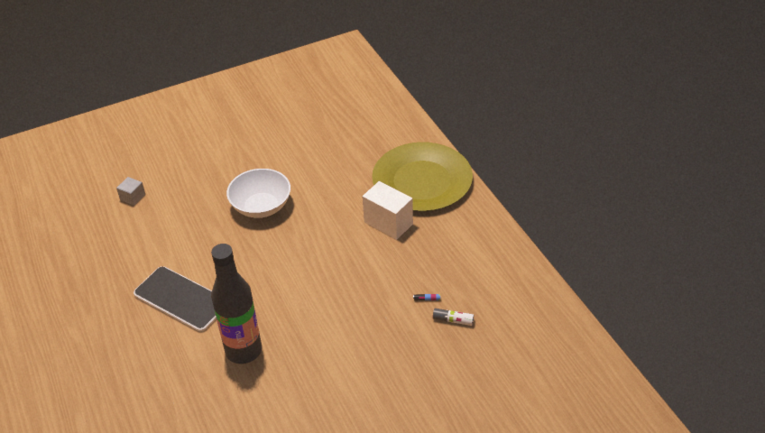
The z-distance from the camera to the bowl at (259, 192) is 183 centimetres.
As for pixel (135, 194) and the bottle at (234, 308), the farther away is pixel (135, 194).
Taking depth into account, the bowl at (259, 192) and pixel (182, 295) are 27 centimetres apart.
